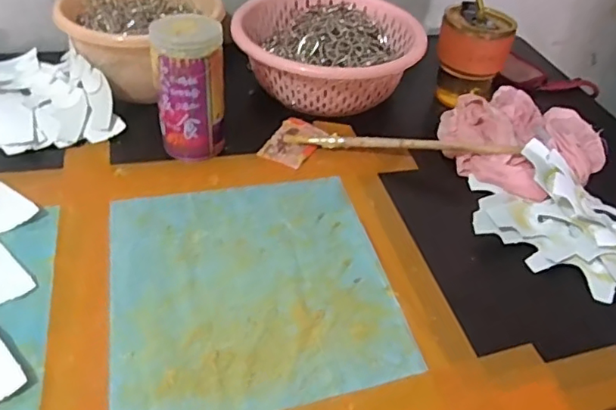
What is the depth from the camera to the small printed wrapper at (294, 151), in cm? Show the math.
Opposite edges: (256, 154), (328, 134)
Real size parallel to the image plane ≈ 8.2 cm
Size in pixels = √((328 − 256)² + (154 − 134)²) = 75 px
Focal length ≈ 560 px
Distance from the camera = focal length × real size ÷ size in pixels = 560 × 8.2 ÷ 75 = 61.2 cm
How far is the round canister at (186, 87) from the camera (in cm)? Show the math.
Opposite edges: (185, 13), (190, 160)
Real size parallel to the image plane ≈ 14.7 cm
Size in pixels = √((190 − 185)² + (160 − 13)²) = 147 px
Distance from the camera = focal length × real size ÷ size in pixels = 560 × 14.7 ÷ 147 = 56.0 cm
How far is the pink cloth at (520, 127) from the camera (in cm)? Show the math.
Opposite edges: (441, 114), (600, 170)
Real size parallel to the image plane ≈ 19.2 cm
Size in pixels = √((600 − 441)² + (170 − 114)²) = 169 px
Distance from the camera = focal length × real size ÷ size in pixels = 560 × 19.2 ÷ 169 = 63.6 cm
